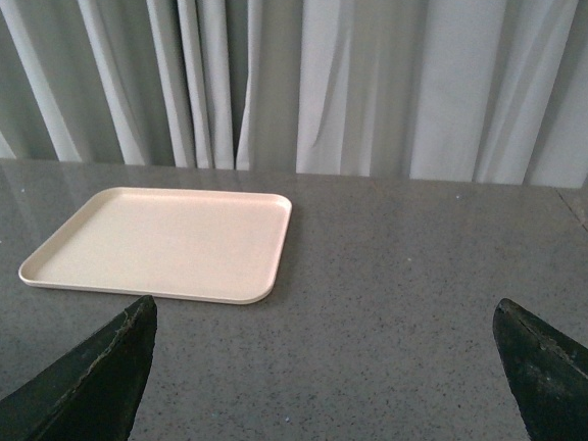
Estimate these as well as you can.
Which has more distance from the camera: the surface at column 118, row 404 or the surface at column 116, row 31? the surface at column 116, row 31
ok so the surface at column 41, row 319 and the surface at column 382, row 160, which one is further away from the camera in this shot the surface at column 382, row 160
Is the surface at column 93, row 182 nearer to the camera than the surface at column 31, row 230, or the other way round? the surface at column 31, row 230
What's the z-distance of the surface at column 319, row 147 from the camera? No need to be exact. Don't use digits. sixty-seven centimetres
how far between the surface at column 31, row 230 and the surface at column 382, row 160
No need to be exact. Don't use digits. fifty-four centimetres
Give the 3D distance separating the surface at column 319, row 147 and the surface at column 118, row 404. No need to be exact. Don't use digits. sixty-one centimetres
